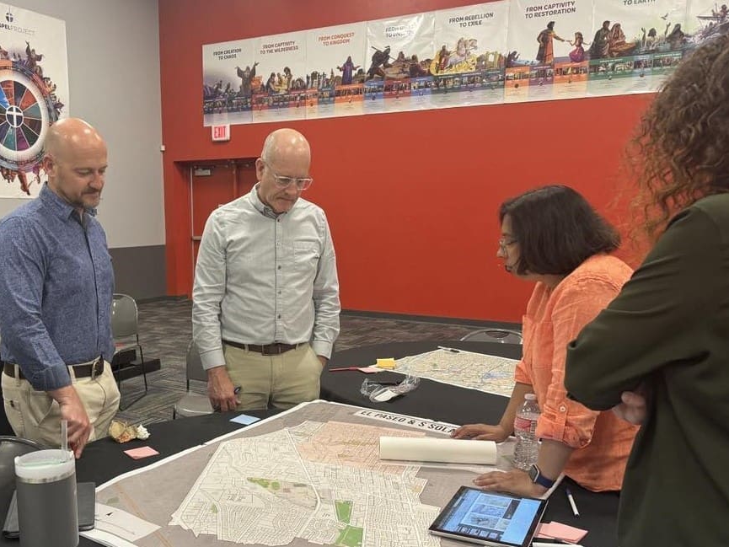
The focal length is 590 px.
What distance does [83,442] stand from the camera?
155 cm

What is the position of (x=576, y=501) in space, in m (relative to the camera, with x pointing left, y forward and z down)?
(-0.45, 1.26, 0.49)

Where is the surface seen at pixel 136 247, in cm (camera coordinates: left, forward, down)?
(298, 764, -34)

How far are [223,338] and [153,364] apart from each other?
97.3 inches

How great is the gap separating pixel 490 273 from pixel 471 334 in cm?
271

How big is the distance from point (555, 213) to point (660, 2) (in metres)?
4.99

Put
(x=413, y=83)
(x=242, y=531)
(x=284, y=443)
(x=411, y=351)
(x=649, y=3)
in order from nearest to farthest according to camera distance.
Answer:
(x=242, y=531), (x=284, y=443), (x=411, y=351), (x=649, y=3), (x=413, y=83)

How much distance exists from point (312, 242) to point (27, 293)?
1.03m

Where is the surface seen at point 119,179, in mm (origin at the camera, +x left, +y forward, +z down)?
(3096, 7398, -1191)

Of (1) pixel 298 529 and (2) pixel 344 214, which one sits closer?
(1) pixel 298 529

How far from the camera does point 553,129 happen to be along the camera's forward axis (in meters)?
5.75

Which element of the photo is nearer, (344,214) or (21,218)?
(21,218)

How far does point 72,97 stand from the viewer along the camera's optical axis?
6.75m

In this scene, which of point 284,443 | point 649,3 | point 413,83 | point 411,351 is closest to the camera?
point 284,443

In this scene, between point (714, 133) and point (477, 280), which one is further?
point (477, 280)

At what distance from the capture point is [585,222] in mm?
1377

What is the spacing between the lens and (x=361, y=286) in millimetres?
6848

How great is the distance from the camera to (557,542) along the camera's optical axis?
110 cm

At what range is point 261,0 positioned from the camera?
7.09 m

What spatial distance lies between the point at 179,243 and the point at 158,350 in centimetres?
299

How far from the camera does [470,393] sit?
2095mm

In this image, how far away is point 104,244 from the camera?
2096mm

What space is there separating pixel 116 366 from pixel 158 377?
1.96 feet
